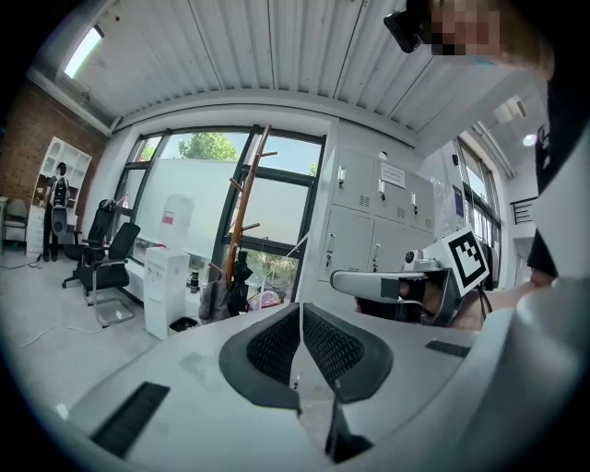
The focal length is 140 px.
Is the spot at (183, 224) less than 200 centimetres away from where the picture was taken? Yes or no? Yes
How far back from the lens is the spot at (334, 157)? About 82.7 centimetres
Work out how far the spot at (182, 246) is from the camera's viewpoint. About 104.5 centimetres
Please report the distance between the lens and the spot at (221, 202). About 153.6 centimetres
